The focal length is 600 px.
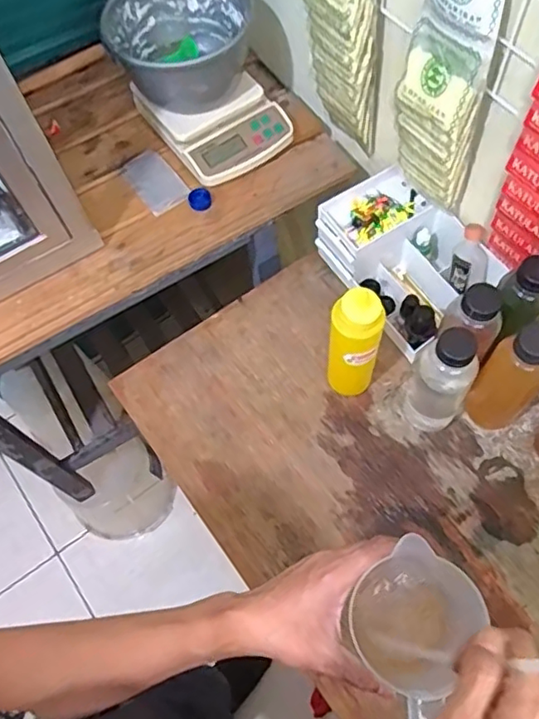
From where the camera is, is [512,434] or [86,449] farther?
[86,449]

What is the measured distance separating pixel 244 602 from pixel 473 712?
0.219 metres

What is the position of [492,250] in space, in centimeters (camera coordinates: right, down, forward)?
(28.5, -13.7, 74.8)

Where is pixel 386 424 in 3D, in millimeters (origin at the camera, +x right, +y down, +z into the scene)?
(155, 86, 771)

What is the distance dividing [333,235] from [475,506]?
39.4cm

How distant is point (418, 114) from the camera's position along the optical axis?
65.4 centimetres

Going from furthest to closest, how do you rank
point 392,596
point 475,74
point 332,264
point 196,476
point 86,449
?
point 86,449 → point 332,264 → point 196,476 → point 475,74 → point 392,596

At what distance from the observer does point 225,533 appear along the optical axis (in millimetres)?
722

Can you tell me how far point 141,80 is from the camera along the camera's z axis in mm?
804

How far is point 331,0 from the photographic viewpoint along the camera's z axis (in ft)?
2.199

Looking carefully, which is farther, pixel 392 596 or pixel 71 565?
pixel 71 565

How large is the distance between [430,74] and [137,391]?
0.522 metres

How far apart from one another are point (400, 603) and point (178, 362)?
0.445 metres

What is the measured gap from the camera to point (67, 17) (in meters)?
0.955

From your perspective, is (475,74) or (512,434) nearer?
(475,74)

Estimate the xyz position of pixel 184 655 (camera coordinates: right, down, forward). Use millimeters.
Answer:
(-63, 221, 440)

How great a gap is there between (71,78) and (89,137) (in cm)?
12.8

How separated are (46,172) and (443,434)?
577 mm

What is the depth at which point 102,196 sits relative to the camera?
0.868 metres

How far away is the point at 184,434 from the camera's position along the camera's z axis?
779mm

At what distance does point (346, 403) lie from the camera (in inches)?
30.88

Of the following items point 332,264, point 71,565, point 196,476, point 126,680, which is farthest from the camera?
point 71,565

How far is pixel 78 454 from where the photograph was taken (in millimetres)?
1158
